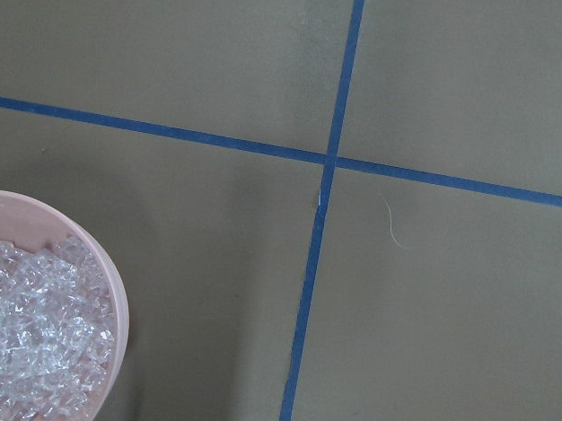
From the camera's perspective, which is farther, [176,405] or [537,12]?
[537,12]

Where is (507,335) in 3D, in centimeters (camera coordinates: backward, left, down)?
(-37.4, -20.5, 11.3)

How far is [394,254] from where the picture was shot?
15.04 inches

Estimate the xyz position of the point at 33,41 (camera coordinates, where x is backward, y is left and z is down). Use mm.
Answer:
(-407, 243, -166)

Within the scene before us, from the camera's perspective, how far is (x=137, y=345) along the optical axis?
0.374 meters

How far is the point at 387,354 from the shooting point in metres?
0.373

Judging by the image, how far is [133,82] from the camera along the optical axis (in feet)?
1.318

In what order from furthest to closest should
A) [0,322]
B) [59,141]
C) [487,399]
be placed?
[59,141] → [487,399] → [0,322]

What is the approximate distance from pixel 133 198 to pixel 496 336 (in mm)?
355

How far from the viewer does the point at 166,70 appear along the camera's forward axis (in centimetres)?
40.3

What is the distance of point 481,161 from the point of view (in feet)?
1.282

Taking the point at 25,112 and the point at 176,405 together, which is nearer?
the point at 176,405

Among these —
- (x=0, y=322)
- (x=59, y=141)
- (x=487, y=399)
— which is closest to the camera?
(x=0, y=322)

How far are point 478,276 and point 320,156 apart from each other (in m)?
0.183

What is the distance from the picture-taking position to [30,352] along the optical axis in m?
0.325

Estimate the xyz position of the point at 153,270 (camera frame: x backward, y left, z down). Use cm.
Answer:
(-38.1, 11.6, 5.5)

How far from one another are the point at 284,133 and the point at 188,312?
0.188 m

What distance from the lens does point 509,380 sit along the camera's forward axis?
36.9 centimetres

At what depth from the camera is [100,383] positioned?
33.1cm

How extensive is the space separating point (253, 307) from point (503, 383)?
0.234 meters

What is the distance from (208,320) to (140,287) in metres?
0.069

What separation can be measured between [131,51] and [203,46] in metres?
0.070

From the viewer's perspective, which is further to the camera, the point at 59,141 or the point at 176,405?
the point at 59,141
